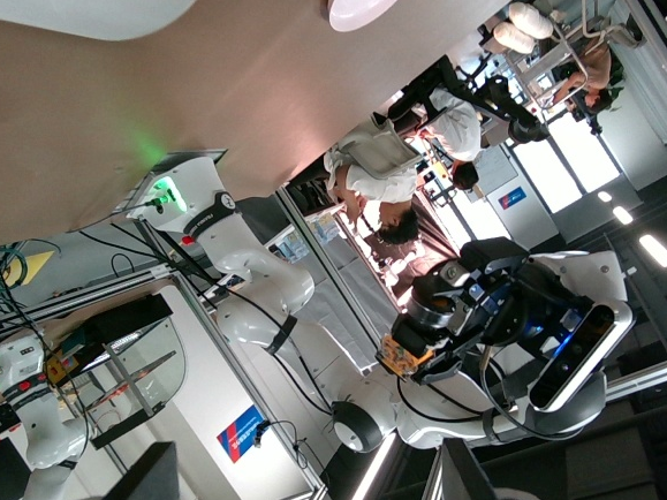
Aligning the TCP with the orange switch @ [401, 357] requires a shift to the right.
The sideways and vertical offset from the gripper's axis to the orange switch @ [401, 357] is 0.079 m right and 0.059 m down.
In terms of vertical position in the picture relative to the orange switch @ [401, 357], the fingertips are further down.
